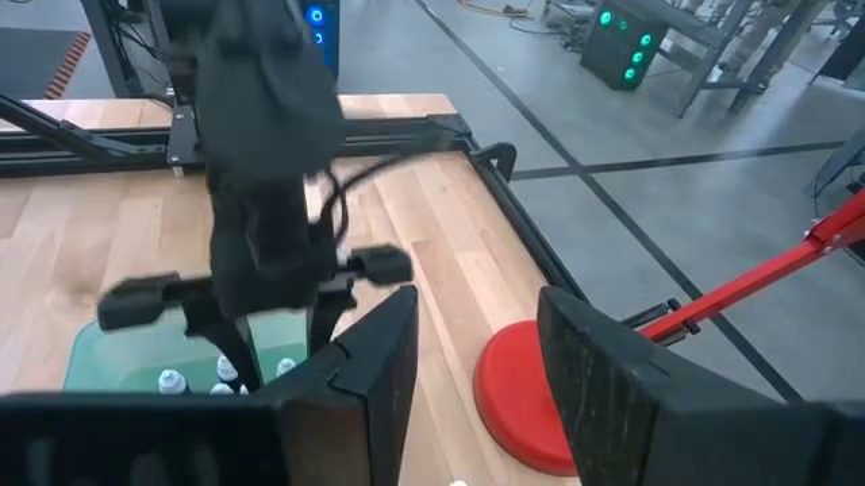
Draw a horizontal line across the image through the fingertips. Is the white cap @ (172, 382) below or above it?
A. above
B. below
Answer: B.
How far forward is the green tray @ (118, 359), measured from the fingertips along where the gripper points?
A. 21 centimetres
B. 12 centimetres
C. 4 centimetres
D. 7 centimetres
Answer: A.
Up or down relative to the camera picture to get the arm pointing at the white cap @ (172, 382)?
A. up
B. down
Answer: B.
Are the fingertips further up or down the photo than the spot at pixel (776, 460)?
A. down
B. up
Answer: B.
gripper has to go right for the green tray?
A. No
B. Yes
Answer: A.
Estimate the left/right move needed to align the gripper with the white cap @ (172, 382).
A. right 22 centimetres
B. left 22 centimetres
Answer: B.
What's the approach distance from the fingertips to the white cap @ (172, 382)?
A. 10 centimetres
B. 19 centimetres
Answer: B.
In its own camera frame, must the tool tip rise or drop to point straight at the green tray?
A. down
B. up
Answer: A.
